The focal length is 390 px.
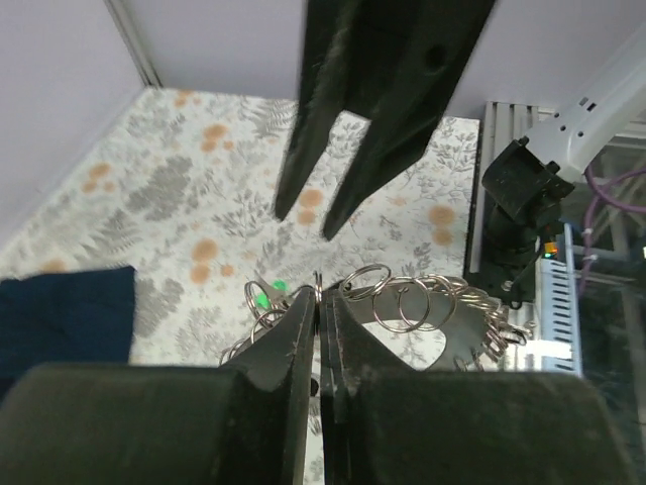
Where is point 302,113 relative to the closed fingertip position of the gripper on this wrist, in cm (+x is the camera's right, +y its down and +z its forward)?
(-0.5, -7.1, 0.5)

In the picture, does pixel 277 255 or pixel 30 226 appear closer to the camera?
pixel 277 255

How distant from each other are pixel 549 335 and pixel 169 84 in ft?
2.969

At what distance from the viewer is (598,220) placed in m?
0.552

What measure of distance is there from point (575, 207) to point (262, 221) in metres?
0.467

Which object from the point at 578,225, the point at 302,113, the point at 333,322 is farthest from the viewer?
the point at 578,225

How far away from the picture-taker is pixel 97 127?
0.779m

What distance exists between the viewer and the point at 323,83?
15.0cm

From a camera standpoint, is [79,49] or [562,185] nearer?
[562,185]

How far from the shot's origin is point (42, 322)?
494 millimetres

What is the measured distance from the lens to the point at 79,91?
0.732 meters

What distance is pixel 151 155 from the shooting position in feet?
2.371

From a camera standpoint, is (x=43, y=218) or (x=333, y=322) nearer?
(x=333, y=322)

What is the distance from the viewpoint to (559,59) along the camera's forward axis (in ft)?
2.107

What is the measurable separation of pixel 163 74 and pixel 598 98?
846 mm

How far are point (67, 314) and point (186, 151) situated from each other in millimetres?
355

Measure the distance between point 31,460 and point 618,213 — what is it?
0.692m

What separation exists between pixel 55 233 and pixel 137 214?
136mm

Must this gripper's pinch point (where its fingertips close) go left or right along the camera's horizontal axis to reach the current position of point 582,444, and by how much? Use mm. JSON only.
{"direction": "right", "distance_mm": 23}

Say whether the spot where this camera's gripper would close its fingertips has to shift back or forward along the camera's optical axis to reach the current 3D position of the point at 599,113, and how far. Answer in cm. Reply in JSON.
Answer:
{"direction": "forward", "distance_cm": 22.8}

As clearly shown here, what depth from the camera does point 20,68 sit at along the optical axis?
2.053 feet

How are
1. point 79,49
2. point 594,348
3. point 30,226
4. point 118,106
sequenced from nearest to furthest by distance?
point 594,348
point 30,226
point 79,49
point 118,106

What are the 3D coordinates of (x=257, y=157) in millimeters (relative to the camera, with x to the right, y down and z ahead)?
(-120, -160, 693)

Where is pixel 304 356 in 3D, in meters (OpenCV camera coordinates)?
(-0.005, 0.024, 0.086)

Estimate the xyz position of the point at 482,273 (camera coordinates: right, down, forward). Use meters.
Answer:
(0.207, 0.033, 0.515)

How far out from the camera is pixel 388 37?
0.157 metres

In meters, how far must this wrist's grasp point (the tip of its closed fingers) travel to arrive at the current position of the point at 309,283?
0.388
